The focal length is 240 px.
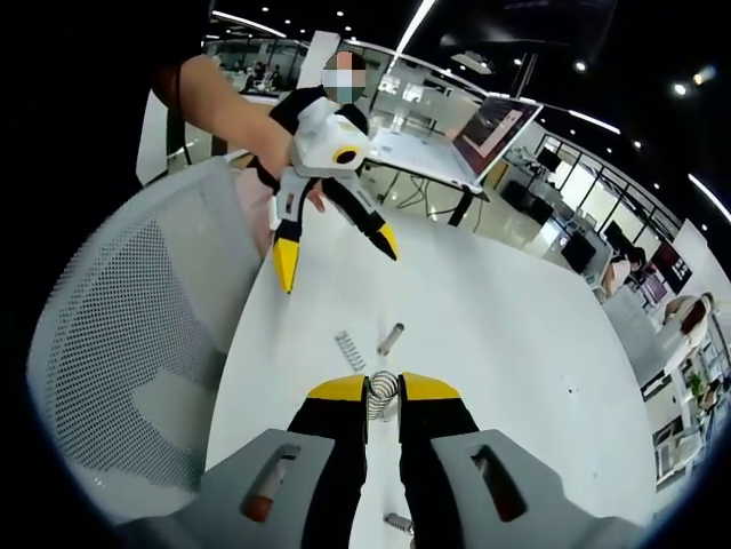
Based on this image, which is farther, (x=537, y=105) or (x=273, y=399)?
(x=537, y=105)

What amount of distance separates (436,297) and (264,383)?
30.8 centimetres

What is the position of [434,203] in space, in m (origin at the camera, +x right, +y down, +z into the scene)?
(0.660, -0.750, 2.539)

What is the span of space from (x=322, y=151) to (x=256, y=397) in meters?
0.259

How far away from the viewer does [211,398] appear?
0.680 feet

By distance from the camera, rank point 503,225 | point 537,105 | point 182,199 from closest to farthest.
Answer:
point 182,199, point 537,105, point 503,225

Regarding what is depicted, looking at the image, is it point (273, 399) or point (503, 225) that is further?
point (503, 225)

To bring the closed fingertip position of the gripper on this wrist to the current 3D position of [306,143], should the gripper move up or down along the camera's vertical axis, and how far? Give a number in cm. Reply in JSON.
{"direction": "up", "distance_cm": 19.0}

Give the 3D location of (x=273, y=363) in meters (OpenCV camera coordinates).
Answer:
(-0.114, 0.104, 0.242)

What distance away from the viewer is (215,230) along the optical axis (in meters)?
0.243

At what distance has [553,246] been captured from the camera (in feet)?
11.693

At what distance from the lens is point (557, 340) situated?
44.3cm

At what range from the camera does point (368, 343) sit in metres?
0.305

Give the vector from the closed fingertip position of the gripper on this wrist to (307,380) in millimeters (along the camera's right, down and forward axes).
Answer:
(-78, 59, 117)

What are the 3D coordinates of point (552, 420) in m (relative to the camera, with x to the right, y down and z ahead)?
(0.310, 0.260, 0.275)

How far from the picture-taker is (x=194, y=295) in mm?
214

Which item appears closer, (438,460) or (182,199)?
(438,460)

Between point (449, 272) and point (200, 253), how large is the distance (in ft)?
1.436

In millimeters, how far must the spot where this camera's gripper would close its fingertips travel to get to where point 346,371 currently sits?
156

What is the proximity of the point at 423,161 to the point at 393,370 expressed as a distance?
43.0 cm

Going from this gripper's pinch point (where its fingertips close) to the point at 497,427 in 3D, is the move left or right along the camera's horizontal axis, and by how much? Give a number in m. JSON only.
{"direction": "right", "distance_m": 0.167}

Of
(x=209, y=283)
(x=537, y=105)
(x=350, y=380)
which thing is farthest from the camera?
(x=537, y=105)

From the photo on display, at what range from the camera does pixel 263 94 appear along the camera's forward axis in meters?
1.435

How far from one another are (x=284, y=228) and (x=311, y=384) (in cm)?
16.9

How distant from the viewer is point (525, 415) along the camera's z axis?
0.904 ft

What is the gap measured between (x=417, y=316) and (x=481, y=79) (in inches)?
225.28

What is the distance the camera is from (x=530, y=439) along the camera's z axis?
243 millimetres
